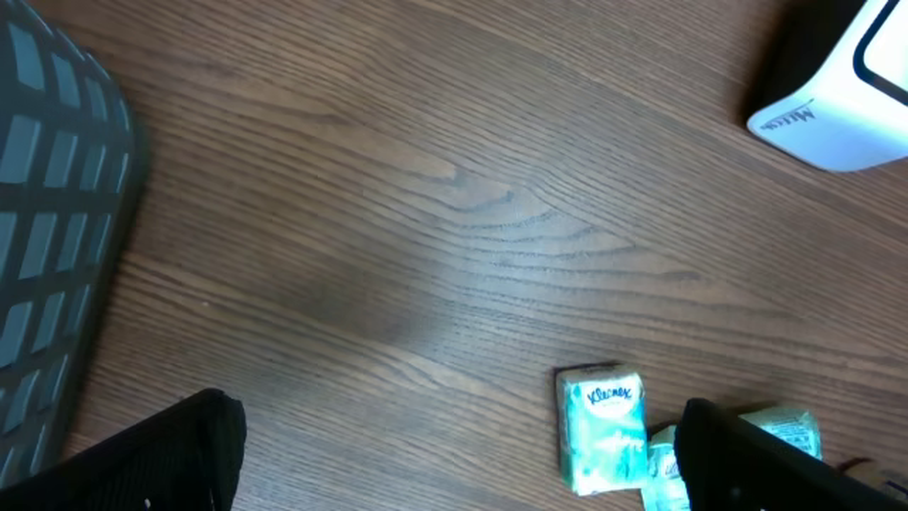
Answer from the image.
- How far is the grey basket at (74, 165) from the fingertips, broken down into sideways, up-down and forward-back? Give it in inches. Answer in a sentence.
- Expressed in the hand's own frame, the displacement to the grey basket is 6.1 inches to the left, 0.9 inches up and 4.4 inches forward.
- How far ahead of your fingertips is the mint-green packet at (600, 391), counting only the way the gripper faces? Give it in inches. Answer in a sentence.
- The approach depth from the fingertips to the mint-green packet at (600, 391) is about 5.9 inches.
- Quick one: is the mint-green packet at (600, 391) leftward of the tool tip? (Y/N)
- N
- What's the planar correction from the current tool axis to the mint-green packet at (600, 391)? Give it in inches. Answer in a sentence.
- The alignment correction needed for the mint-green packet at (600, 391) in the end effector's frame is 3.6 inches to the right and 5.1 inches down.
